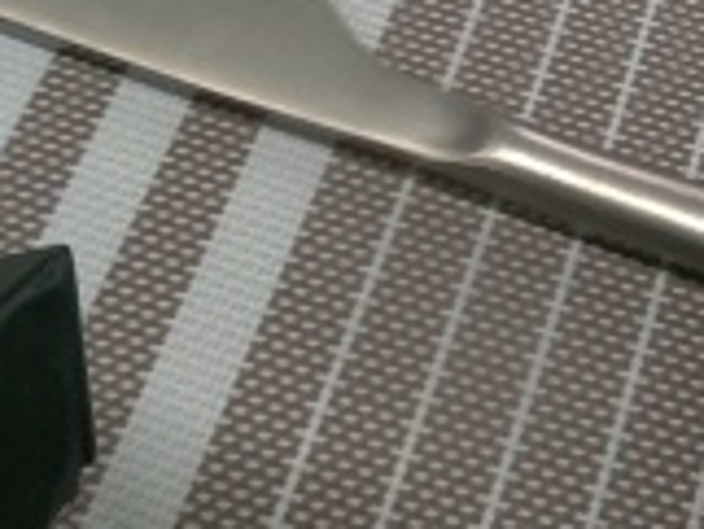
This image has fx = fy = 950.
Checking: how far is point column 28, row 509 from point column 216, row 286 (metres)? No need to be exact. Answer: 0.06 m
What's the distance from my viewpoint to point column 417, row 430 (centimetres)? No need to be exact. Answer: 13 cm
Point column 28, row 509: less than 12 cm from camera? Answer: yes
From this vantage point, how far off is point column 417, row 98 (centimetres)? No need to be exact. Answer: 14 cm
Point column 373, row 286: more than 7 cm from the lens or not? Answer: yes
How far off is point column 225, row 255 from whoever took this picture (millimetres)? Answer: 135 mm
